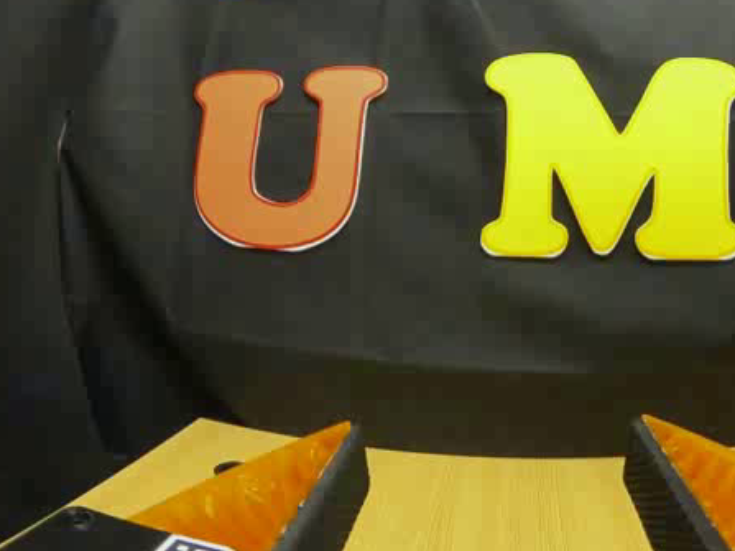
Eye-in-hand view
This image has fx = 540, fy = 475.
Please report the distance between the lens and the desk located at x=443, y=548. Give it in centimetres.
46.7 cm
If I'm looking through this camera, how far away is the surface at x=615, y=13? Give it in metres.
0.539 m
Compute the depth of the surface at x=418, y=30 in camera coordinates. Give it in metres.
0.634 m
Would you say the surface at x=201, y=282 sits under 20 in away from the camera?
no
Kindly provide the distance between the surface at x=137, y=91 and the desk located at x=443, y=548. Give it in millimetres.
805 mm
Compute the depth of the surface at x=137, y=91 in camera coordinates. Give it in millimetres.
724 mm
